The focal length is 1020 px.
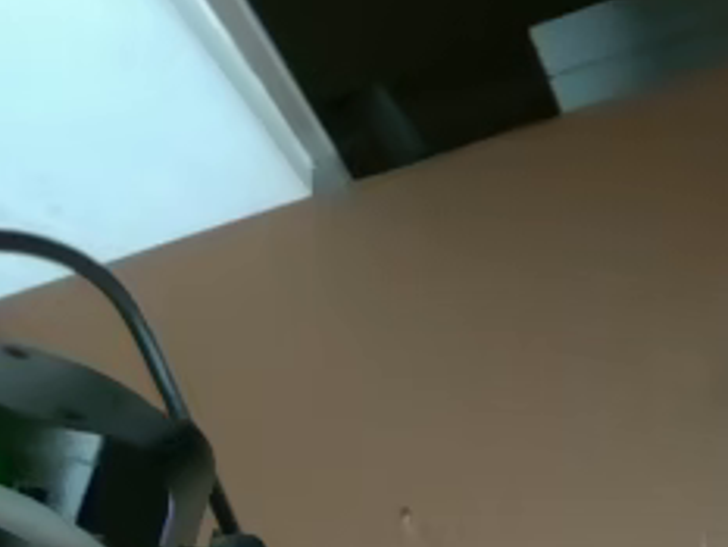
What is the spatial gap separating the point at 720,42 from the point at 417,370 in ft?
1.26

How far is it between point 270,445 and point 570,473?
246 millimetres

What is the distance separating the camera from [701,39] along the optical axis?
3.083 feet

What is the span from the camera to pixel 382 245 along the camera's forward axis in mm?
921

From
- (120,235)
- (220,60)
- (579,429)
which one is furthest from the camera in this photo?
(120,235)

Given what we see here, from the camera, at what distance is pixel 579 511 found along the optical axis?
84.6 centimetres

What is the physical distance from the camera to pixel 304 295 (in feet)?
3.03

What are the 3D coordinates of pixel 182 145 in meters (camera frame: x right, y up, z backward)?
(-0.143, 0.100, -0.783)

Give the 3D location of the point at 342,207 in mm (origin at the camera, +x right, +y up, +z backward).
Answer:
(-24, 60, -938)

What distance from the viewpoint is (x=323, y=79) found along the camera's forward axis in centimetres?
93.6

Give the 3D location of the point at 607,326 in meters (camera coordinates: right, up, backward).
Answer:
(0.189, -0.042, -0.869)

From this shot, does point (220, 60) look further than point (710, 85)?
No

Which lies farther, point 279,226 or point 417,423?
point 279,226

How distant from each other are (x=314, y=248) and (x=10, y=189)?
287 mm

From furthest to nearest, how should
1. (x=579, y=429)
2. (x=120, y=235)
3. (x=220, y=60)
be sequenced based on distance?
(x=120, y=235)
(x=579, y=429)
(x=220, y=60)

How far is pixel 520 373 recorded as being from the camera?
2.872 feet

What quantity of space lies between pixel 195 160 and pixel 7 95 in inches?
8.08

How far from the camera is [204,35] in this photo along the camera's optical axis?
651mm

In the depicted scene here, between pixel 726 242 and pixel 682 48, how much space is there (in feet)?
0.61

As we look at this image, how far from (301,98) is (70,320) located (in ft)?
1.04

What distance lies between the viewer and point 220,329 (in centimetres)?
93.2

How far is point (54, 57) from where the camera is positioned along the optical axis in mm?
615

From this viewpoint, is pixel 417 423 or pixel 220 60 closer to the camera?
pixel 220 60
